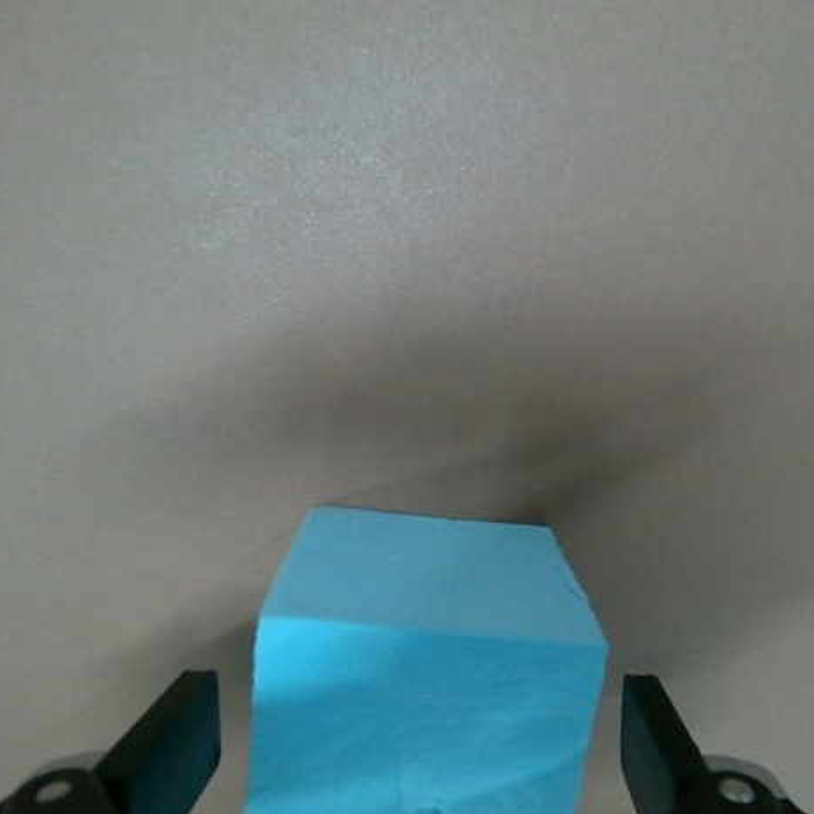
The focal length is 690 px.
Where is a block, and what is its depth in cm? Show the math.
Pixel: (431, 657)
Endpoints: (255, 675), (599, 695)
Size in pixels = sqrt((599 - 255)**2 + (695 - 675)**2) = 345 px
Physical size ~ 6.0 cm
Depth = focal length * physical size / size in pixels = 690 * 6.0 / 345 = 12.0 cm
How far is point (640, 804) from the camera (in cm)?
13.2
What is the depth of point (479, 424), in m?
0.17
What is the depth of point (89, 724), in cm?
18.2
